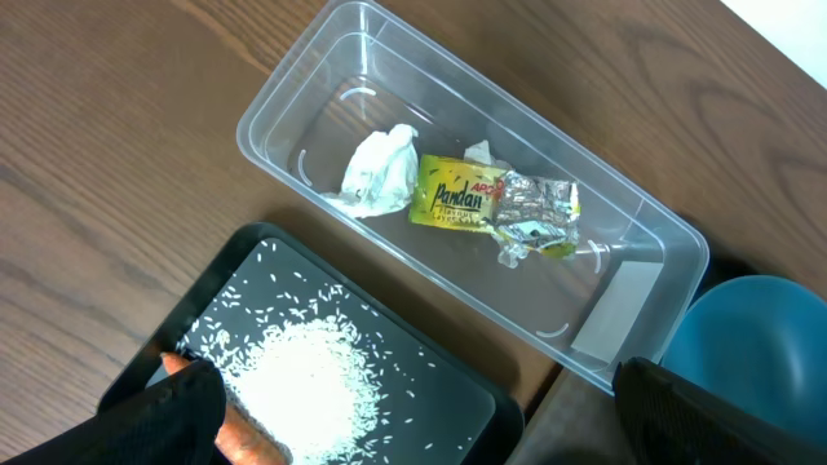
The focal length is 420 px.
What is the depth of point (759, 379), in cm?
40.4
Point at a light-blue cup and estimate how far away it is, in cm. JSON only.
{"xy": [747, 348], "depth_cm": 40.4}
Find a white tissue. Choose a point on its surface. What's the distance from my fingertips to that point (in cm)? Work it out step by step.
Where the fingertips would meet: at (412, 381), depth ≈ 9.5 cm
White tissue: at (380, 175), depth ≈ 32.6 cm
Ahead = object depth - fingertip depth = 32.6 - 9.5 = 23.1 cm
Right of the fingertips ≈ -2.7 cm
Down from the fingertips ≈ -7.9 cm
Straight-line distance = √(ahead² + right² + down²) = √(23.1² + (-2.7)² + (-7.9)²) = 24.6 cm
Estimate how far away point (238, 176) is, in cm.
34.9
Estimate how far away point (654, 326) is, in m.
0.302
